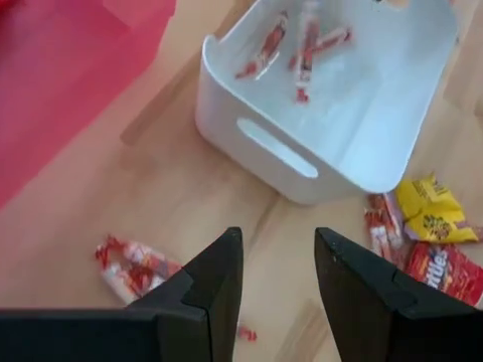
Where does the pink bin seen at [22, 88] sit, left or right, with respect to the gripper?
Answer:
Left
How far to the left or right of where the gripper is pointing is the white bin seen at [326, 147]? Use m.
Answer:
0.054m right
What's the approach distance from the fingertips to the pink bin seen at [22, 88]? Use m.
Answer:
0.126m
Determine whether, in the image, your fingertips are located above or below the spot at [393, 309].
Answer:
Above
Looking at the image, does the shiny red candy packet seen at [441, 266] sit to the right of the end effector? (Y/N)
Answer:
Y
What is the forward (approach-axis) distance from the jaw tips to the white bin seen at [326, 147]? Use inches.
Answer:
6.9in
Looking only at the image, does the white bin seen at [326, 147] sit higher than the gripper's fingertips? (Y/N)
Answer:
Y
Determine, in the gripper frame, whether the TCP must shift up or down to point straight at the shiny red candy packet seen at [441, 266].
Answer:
Down
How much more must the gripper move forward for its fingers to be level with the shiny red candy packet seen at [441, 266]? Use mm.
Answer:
139mm
